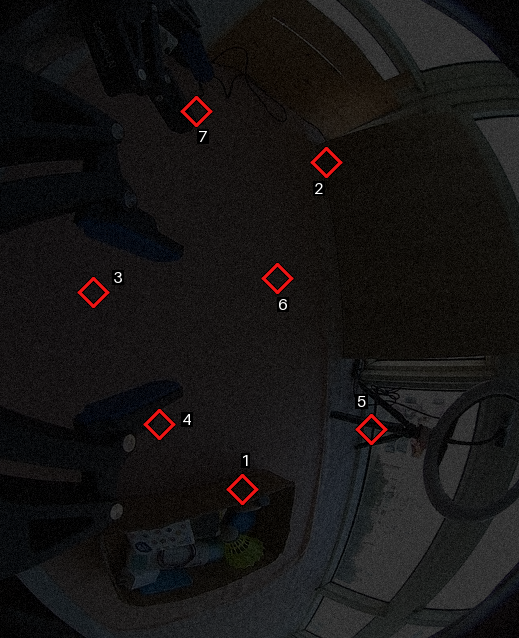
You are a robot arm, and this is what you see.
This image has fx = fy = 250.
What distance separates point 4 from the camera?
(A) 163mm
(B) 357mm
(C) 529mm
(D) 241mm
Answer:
D
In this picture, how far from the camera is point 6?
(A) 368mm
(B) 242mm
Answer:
A
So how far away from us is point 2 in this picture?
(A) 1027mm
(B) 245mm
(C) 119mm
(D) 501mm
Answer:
D
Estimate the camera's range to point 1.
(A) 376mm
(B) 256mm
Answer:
B
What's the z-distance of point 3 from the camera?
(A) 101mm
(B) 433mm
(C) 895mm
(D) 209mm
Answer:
D
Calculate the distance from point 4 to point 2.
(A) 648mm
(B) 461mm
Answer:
A
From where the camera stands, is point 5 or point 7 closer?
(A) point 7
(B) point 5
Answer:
A
